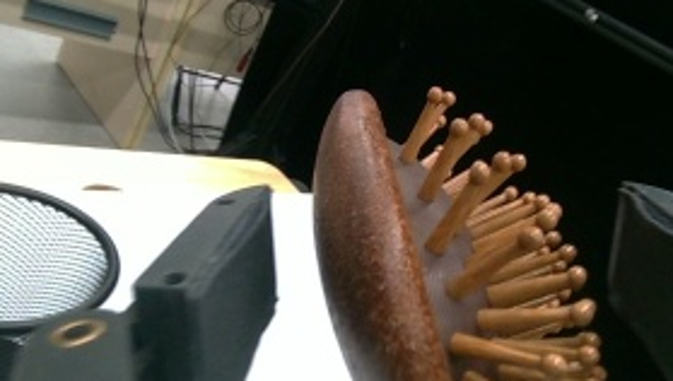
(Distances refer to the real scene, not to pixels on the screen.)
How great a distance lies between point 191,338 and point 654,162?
1187 mm

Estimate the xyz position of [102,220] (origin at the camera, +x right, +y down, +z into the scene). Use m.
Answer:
(-0.178, 0.023, 0.420)

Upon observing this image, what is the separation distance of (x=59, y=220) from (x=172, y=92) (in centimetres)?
152.4

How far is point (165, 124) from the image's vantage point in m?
1.757

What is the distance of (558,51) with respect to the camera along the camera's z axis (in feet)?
3.842

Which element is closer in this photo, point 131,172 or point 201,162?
point 131,172

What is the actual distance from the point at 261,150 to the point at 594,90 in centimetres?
90.6

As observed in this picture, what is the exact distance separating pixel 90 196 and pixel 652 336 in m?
0.433

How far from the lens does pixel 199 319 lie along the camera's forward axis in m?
0.071

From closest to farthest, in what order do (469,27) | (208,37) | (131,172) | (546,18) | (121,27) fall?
(131,172), (546,18), (469,27), (121,27), (208,37)

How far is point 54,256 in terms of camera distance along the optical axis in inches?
10.11

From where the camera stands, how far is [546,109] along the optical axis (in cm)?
120.5

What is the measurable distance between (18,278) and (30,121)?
60.43 inches

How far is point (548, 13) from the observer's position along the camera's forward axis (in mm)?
1184

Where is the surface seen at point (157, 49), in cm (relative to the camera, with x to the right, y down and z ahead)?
(-51.1, -40.9, 157.0)

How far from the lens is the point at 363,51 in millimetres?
1521

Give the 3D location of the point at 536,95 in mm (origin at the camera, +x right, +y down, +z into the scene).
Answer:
(484, -230, 1220)

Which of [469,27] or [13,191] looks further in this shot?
[469,27]

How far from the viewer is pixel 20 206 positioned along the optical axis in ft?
0.830

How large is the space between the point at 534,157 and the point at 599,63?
0.261m

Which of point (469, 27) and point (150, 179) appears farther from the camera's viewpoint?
point (469, 27)

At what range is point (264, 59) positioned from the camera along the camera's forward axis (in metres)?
1.470

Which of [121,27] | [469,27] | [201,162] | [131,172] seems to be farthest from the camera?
[121,27]
